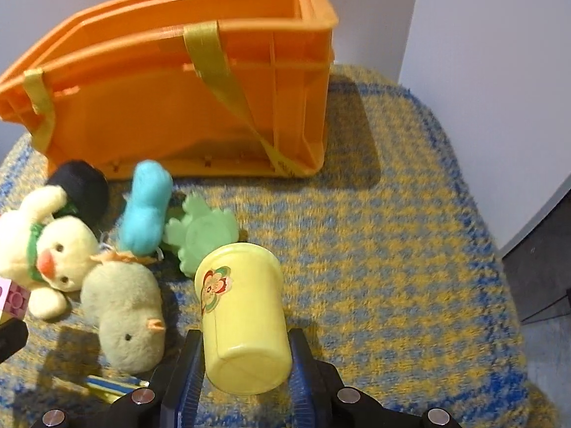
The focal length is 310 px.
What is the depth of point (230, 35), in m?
0.154
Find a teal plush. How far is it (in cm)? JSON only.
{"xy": [142, 225], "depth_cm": 19.8}
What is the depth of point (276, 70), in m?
0.178
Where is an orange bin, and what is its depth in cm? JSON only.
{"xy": [164, 87], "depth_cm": 20.2}
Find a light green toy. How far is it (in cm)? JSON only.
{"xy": [202, 230], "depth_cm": 20.8}
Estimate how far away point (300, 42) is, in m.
0.154
